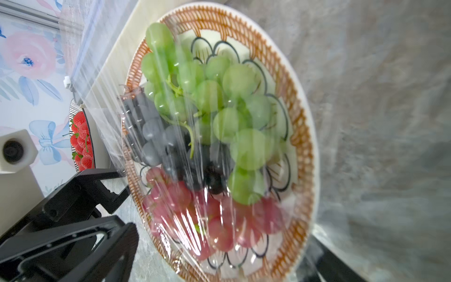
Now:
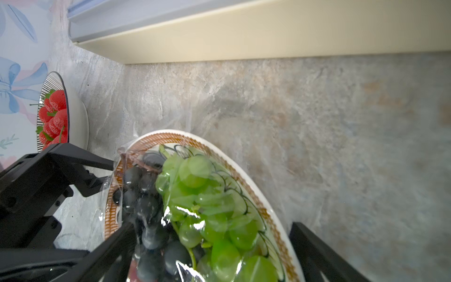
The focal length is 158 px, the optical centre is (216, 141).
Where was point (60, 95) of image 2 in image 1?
[80, 114]
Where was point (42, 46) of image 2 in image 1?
[67, 102]
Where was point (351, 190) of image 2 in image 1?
out of view
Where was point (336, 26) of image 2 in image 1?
out of view
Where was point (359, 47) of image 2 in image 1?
out of view
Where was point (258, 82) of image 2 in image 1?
out of view
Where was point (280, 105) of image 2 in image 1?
out of view
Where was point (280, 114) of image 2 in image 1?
out of view
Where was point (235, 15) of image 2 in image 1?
out of view
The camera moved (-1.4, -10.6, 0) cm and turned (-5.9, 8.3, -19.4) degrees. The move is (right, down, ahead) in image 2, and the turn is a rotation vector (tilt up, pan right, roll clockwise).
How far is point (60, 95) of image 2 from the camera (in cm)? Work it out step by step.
Same point in image 1: (80, 114)
Lens distortion: small
With the camera's turn undone = (80, 114) rotated by (5.9, -8.3, 19.4) degrees = (51, 34)
Disparity in y = 34 - 95 = -61 px
Pixels from centre = 34 - 141 = -107 px
Depth = (focal length * move down - pixels from centre * move ahead) / disparity = (158 * (-10.6) - (-107) * 0) / (-61) = (-1674.8 - 0) / (-61) = -1674.8 / (-61) = 27.5 cm
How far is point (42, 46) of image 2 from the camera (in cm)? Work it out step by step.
Same point in image 1: (67, 102)
Lens distortion: small, but non-square pixels can throw off triangulation
Depth ~ 47.2 cm
